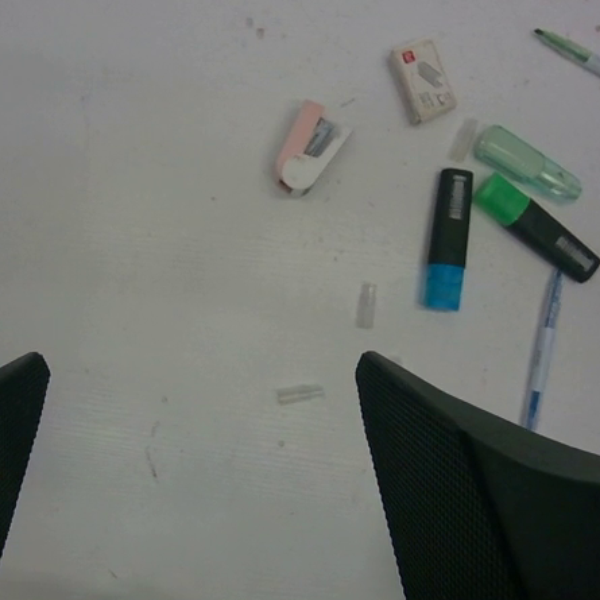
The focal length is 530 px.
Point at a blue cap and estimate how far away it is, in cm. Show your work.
Pixel: (445, 279)
Endpoints: (441, 310), (446, 264)
Span in the image = sqrt((446 - 441)^2 + (310 - 264)^2) = 46 px
True span: about 3.3 cm
Distance = focal length * true span / span in the image = 530 * 3.3 / 46 = 38.0 cm
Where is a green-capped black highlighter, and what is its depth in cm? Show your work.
Pixel: (499, 198)
Endpoints: (483, 185), (592, 273)
Span in the image = sqrt((592 - 483)^2 + (273 - 185)^2) = 140 px
True span: about 10.5 cm
Distance = focal length * true span / span in the image = 530 * 10.5 / 140 = 39.8 cm
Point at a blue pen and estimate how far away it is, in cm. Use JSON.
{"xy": [544, 349], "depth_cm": 39.3}
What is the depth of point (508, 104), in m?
0.400
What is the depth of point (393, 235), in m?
0.397
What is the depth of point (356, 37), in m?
0.400
